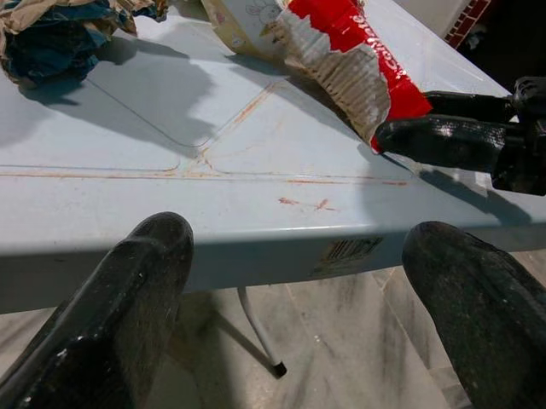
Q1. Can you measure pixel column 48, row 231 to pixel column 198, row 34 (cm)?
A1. 18.2

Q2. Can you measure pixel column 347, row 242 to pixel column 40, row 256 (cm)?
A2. 11.8

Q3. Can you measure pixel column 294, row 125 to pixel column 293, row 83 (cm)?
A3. 5.2

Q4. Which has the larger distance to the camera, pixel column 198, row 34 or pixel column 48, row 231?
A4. pixel column 198, row 34

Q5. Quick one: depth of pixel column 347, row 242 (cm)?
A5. 15.8

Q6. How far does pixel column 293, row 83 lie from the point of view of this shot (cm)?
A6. 23.5

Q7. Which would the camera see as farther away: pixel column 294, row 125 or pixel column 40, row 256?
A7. pixel column 294, row 125

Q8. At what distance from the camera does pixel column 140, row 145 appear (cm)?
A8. 14.7

